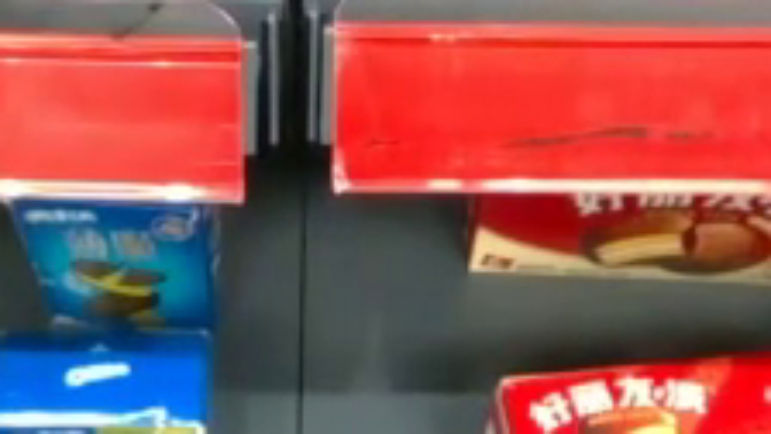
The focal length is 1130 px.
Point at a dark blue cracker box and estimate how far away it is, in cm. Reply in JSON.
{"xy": [122, 256], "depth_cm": 58.7}
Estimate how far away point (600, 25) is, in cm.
25.0
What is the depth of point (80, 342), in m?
0.506
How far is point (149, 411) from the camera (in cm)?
48.4
